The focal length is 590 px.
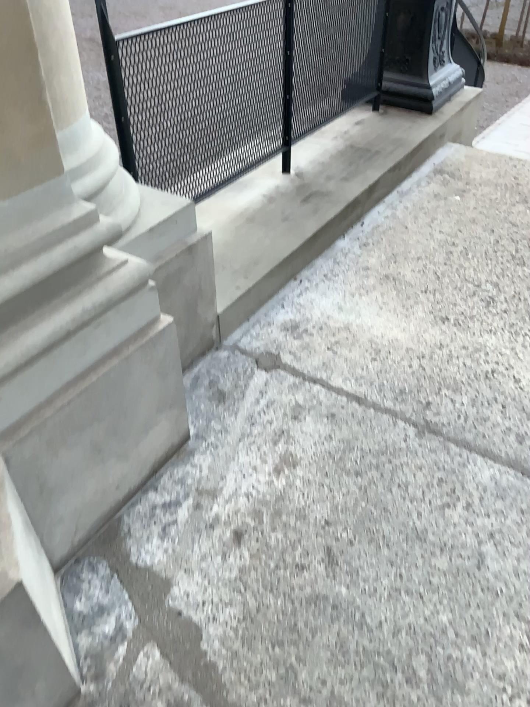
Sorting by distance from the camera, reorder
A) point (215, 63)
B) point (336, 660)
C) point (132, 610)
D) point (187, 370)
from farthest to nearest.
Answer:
point (215, 63) → point (187, 370) → point (132, 610) → point (336, 660)

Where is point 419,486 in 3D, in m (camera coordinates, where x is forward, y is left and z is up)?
(1.72, -0.45, -0.41)

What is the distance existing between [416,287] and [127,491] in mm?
1525

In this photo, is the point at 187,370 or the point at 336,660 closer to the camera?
the point at 336,660

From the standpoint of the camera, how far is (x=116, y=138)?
1956 millimetres

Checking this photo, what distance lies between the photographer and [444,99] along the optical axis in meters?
4.04

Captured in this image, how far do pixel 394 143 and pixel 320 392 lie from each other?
206 centimetres

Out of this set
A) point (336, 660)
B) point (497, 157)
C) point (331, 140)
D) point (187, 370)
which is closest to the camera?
point (336, 660)

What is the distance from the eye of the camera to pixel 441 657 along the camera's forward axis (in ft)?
4.40

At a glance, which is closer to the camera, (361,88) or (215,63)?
(215,63)

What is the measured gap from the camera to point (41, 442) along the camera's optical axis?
128cm

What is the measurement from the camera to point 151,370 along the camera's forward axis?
1.55 m

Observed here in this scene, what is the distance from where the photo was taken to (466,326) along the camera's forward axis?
7.60 feet

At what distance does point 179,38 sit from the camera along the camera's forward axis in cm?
208

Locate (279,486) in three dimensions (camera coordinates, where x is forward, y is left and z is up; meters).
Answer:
(1.73, -0.04, -0.41)

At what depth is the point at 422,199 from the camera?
3.25m

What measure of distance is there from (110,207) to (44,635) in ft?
3.43

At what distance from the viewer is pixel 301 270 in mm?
2578

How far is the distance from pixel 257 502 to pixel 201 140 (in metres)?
1.49

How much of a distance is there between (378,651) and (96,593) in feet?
2.28

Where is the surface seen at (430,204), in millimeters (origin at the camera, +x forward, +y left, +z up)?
(3195, -904, 767)

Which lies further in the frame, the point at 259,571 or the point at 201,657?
the point at 259,571

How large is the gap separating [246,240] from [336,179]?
0.78 metres
